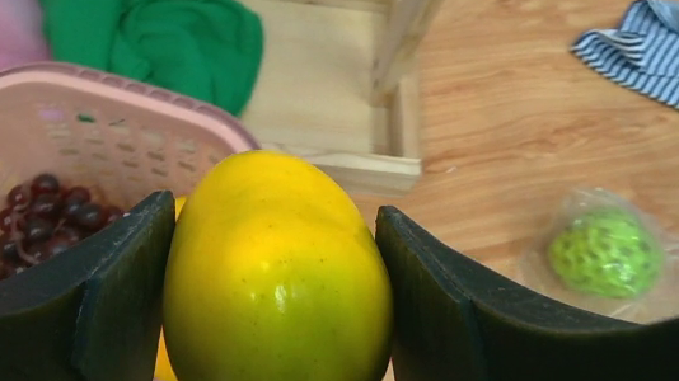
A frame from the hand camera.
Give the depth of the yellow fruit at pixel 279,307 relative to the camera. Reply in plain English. Approximately 0.094m.
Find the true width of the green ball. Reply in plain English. I'd put it at 0.073m.
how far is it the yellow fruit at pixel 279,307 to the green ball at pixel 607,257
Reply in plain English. Best guess: 0.388m.
